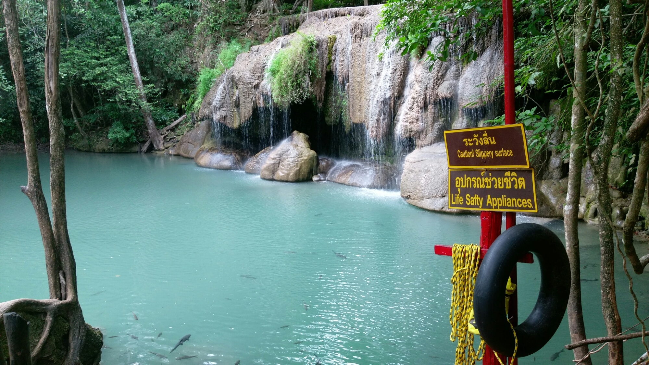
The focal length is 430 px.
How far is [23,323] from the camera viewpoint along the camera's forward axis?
6.42 feet

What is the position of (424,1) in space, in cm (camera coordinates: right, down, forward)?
(123, -223, 527)

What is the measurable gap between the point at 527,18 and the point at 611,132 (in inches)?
270

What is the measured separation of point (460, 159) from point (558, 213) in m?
5.91

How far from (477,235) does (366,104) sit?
5224mm

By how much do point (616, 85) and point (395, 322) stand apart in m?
2.65

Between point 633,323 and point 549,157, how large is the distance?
456cm

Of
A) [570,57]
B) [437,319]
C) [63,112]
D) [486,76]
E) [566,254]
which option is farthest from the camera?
[63,112]

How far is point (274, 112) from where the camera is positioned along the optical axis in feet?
42.7

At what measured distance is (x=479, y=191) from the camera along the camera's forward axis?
223 cm

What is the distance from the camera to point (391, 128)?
34.1 feet

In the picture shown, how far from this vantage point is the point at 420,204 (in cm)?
820

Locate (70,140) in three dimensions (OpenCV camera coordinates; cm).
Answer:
(-1141, -188, 1927)

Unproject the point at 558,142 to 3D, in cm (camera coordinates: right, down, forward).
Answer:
(403, -69, 736)

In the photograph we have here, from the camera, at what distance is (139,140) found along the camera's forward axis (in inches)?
730

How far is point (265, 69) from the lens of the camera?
12.5 meters

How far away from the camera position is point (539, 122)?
355 centimetres

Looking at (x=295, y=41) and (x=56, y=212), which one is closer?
(x=56, y=212)

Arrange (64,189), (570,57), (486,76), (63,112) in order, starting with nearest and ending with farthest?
(64,189), (570,57), (486,76), (63,112)

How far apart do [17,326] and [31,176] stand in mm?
1514

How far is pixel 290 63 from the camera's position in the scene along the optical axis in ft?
38.3

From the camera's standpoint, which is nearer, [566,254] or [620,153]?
[566,254]

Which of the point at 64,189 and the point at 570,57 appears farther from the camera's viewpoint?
the point at 570,57
